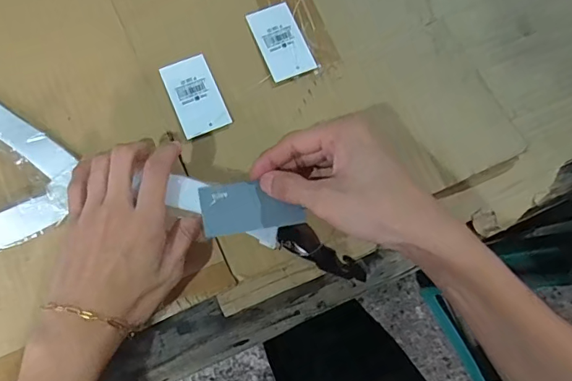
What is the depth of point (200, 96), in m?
0.393
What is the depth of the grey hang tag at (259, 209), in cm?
33.3
